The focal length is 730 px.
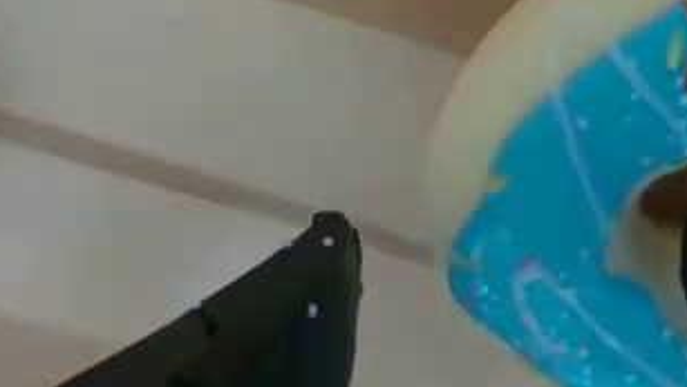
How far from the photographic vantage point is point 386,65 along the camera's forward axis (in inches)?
4.80

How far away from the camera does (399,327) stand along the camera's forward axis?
6.03 inches

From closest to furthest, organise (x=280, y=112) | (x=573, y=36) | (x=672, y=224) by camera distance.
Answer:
(x=573, y=36), (x=672, y=224), (x=280, y=112)

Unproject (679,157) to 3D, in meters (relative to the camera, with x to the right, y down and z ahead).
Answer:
(0.042, -0.004, 0.086)

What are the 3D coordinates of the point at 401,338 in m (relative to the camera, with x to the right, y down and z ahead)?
(0.013, 0.030, 0.155)

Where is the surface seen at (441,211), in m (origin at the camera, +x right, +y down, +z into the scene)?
(0.014, 0.003, 0.103)

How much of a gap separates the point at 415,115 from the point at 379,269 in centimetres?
3.5

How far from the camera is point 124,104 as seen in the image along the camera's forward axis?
0.13 meters

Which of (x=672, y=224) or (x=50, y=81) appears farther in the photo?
(x=50, y=81)

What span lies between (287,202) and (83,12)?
4.8 cm

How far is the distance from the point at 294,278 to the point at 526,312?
3.5 cm

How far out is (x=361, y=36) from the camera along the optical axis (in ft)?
0.39

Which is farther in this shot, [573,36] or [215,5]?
[215,5]

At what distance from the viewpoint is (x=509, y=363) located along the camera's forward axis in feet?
0.51

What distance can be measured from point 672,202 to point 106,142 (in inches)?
3.90

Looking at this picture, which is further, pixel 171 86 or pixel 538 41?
pixel 171 86

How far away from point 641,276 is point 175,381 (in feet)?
0.21

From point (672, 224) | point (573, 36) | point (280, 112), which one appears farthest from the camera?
point (280, 112)

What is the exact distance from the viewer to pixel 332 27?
0.393 feet

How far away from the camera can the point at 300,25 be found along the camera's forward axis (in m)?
0.12

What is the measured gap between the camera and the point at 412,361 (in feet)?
0.52

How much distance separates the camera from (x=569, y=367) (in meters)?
0.11
